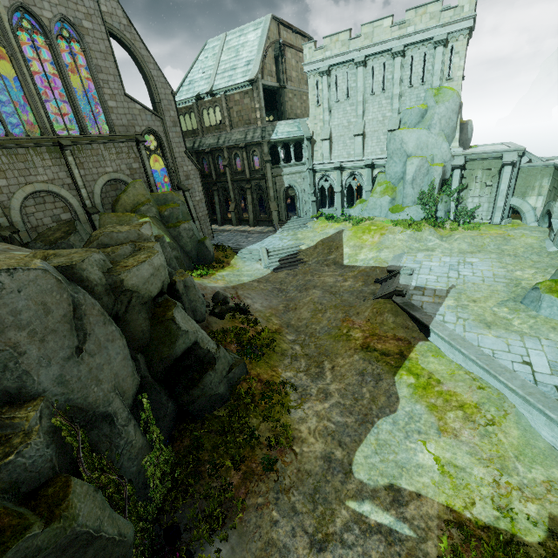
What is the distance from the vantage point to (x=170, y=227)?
22.0 metres

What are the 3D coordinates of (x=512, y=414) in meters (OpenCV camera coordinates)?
(8.11, 4.72, 9.70)

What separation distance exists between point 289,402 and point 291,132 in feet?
89.7

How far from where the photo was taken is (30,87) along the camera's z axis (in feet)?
55.7

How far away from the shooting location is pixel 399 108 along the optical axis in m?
25.2

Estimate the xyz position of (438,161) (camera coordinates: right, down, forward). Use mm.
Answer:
(13670, -10074, 23969)

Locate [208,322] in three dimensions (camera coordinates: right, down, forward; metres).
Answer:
(-3.90, 2.40, 15.50)

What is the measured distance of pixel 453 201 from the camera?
25.3m

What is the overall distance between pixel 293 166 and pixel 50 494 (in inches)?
1221

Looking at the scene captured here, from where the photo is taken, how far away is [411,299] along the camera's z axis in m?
15.6

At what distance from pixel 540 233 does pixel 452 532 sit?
77.6ft

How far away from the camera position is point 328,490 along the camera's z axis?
880cm

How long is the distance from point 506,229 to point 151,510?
29348mm

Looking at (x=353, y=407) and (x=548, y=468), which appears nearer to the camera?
(x=548, y=468)

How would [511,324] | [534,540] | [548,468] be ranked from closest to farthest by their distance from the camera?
[534,540], [548,468], [511,324]

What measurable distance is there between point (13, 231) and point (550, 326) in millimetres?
28118

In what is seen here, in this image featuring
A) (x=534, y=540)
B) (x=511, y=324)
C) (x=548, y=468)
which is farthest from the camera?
(x=511, y=324)

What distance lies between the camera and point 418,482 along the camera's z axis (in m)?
8.53

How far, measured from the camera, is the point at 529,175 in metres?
22.6

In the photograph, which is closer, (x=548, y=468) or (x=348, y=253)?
(x=548, y=468)

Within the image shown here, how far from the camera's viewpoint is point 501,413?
980cm

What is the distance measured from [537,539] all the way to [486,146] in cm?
3179

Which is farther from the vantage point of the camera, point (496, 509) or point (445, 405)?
point (445, 405)
